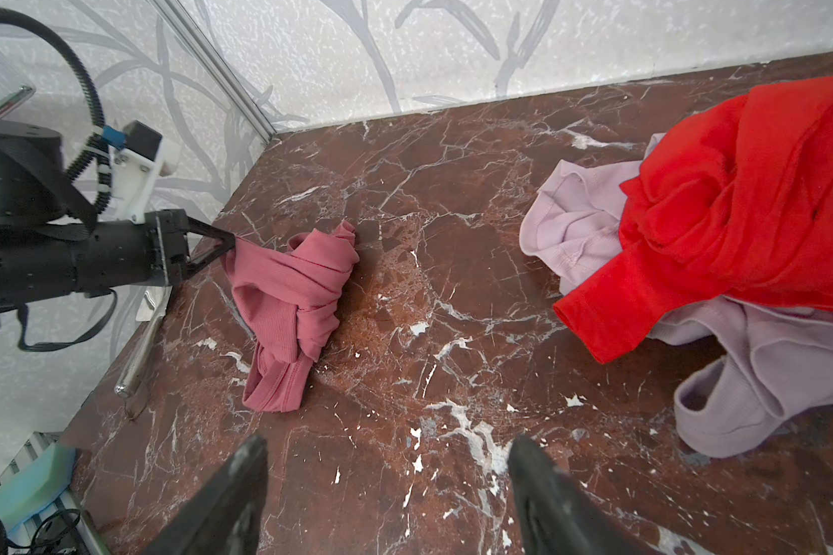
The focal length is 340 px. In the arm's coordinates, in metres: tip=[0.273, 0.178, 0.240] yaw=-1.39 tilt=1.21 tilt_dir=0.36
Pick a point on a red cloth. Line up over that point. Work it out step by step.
Red cloth: pixel (749, 219)
Spot straight below the gripper: (514, 518)
Offset right in the image ≈ 0.189 m
Offset up in the image ≈ 0.125 m
Image right, in the arm's axes = (cos(yaw), sin(yaw)) = (cos(-1.39), sin(-1.39)) = (0.180, -0.984)
Image up, in the arm's axes = (-sin(yaw), cos(yaw)) = (0.984, 0.180)
Move = offset right × image right + offset up × image up = 0.189 × (0.180, -0.984) + 0.125 × (0.984, 0.180) = (0.157, -0.163) m
Target = tip + move = (0.273, 0.178) + (0.157, -0.163) = (0.430, 0.015) m
Length of the move = √(0.157² + (-0.163)²) = 0.226 m
Lined up before the move (within 0.02 m)? 0.226 ≥ 0.02, so no
